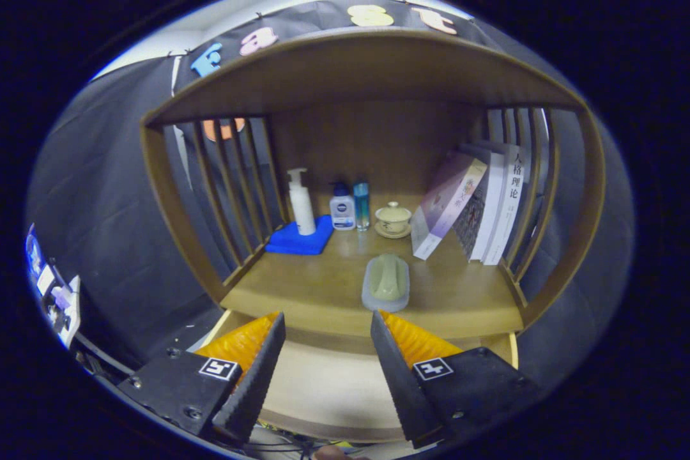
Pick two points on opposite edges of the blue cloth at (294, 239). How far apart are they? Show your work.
Physical size ~ 16.4 cm
Edges: (266, 246), (332, 232)
Apparent size = sqrt((332 - 266)**2 + (246 - 232)**2) = 67 px
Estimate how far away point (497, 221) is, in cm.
27.4
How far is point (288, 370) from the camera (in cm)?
29.2
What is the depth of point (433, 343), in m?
0.09
